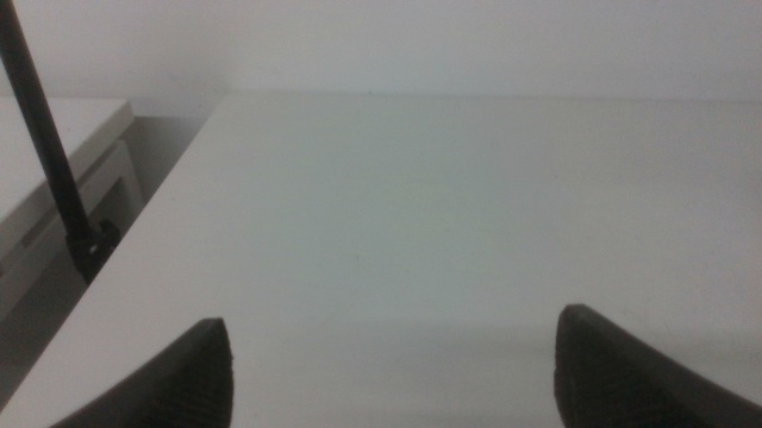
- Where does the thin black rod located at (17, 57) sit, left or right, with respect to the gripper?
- left
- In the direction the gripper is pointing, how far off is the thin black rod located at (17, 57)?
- 0.316 meters
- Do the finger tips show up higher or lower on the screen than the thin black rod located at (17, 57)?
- lower
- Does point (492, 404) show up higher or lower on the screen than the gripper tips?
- lower
